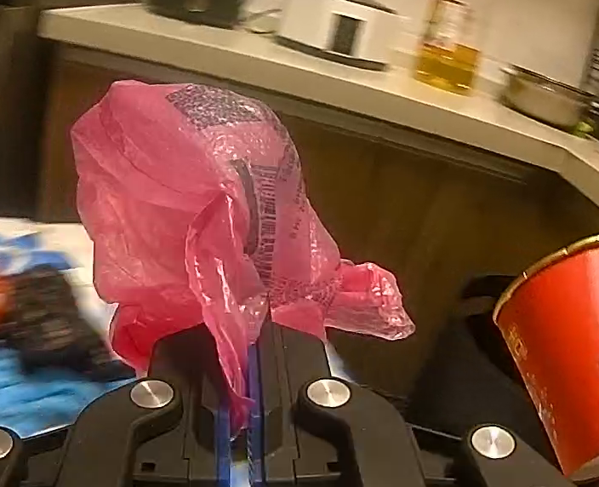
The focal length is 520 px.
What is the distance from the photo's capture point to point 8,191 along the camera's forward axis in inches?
33.73

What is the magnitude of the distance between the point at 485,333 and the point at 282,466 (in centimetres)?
49.1

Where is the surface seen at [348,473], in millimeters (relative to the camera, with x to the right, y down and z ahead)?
(8, 34, 72)

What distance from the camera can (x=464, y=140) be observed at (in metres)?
0.89

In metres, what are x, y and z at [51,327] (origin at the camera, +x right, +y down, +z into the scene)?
(-0.136, 0.051, 0.270)

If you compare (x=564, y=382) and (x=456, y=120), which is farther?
(x=456, y=120)

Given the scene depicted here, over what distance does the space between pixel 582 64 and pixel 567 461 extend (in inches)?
59.89

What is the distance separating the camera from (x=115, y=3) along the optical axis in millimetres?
1093

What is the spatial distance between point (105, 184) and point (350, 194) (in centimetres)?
85.3

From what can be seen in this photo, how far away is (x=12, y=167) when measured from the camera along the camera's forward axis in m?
0.84

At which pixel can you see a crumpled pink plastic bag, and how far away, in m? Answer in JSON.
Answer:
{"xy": [208, 220], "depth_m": 0.100}

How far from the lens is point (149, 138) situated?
11.0 centimetres

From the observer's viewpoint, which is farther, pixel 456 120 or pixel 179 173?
pixel 456 120

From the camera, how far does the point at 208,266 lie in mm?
99

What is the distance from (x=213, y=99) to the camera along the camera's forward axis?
0.392ft

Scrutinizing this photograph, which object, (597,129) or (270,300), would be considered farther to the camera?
(597,129)

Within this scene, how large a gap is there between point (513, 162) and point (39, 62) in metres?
0.89

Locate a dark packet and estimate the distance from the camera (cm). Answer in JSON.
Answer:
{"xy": [55, 321], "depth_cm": 27.5}

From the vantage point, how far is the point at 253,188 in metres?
0.11
